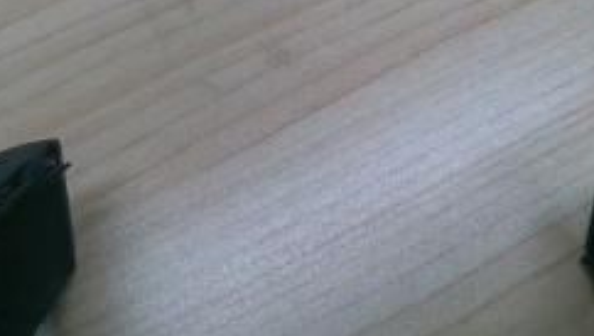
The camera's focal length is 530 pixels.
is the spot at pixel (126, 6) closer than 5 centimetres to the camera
no
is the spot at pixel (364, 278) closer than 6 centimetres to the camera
no
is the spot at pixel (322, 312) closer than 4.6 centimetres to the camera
no
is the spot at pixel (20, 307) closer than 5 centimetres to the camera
no
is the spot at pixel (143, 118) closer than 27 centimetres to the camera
yes
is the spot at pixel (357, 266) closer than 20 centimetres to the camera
yes
